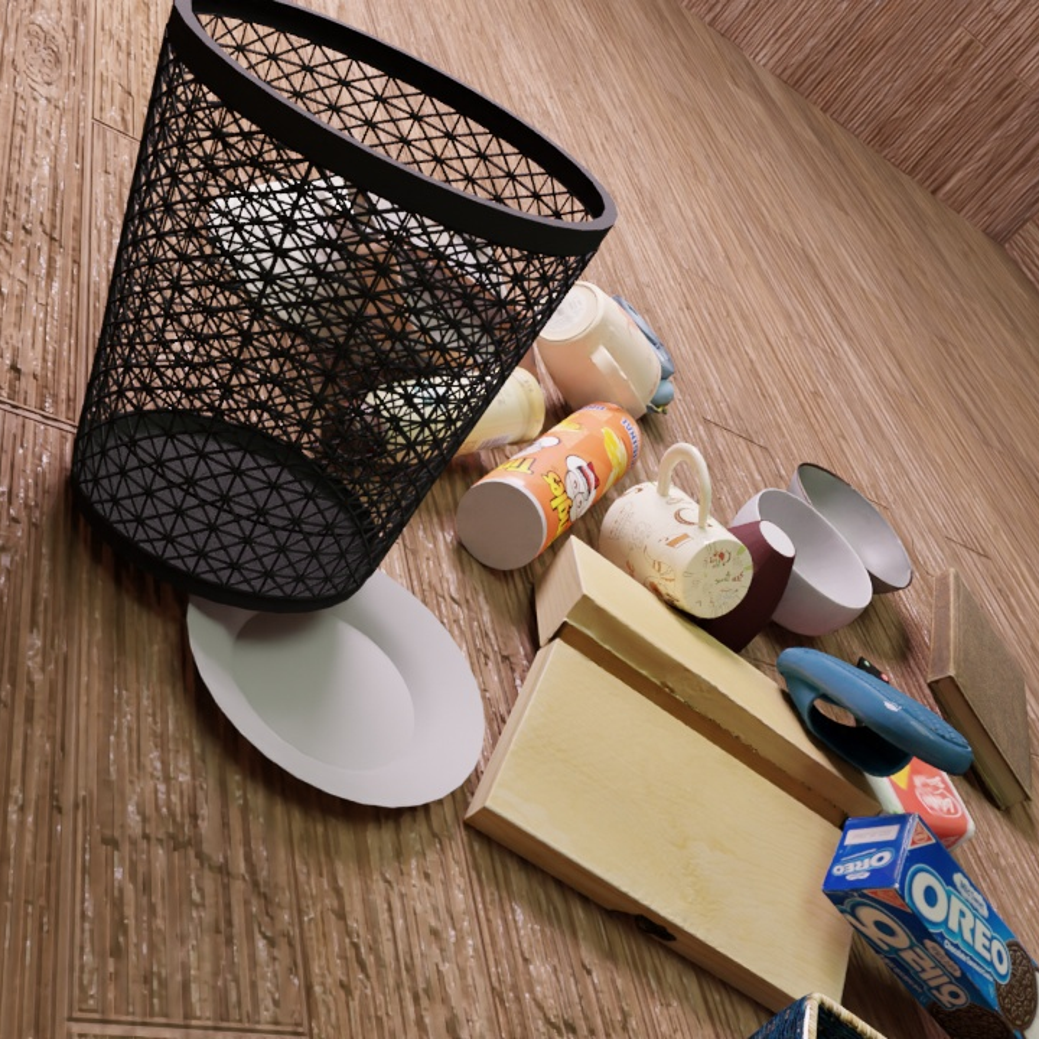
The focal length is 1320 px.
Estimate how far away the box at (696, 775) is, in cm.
82.0
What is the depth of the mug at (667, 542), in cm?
93.3
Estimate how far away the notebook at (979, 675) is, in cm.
121.5
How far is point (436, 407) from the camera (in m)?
0.862
